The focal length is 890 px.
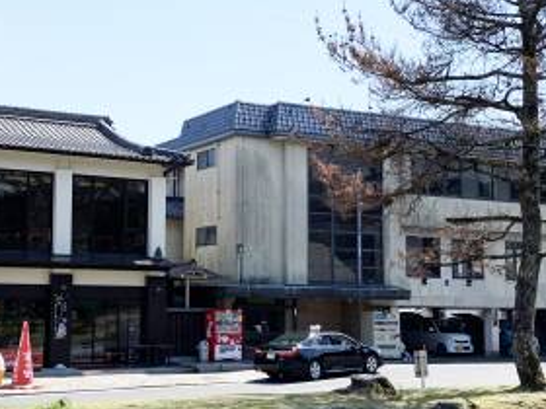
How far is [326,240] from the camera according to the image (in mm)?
38425

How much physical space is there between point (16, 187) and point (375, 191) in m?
14.5

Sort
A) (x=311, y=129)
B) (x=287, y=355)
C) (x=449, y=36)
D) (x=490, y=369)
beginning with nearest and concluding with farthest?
1. (x=449, y=36)
2. (x=287, y=355)
3. (x=490, y=369)
4. (x=311, y=129)

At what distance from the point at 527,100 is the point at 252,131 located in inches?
694

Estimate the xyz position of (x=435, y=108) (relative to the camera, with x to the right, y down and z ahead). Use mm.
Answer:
(3661, -2186, 20753)

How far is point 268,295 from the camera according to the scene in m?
35.6

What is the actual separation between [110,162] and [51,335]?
657 cm

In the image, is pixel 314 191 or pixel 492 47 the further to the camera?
pixel 314 191

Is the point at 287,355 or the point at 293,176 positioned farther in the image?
the point at 293,176

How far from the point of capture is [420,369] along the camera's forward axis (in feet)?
68.1

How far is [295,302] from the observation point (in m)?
37.9

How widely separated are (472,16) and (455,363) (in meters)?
19.4

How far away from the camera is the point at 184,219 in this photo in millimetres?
40044

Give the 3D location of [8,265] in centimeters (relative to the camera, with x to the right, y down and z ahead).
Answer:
(-865, 201, 2824)

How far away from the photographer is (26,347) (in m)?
23.6

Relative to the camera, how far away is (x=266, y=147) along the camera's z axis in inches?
1481

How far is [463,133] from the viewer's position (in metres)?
21.1

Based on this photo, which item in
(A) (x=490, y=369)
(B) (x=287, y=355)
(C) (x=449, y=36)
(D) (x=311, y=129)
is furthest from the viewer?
(D) (x=311, y=129)

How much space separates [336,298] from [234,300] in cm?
481

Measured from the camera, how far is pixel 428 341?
4112 centimetres

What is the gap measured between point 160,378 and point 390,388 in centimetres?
920

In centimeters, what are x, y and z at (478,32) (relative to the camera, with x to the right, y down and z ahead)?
(457, -387, 2066)

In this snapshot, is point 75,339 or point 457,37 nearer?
point 457,37
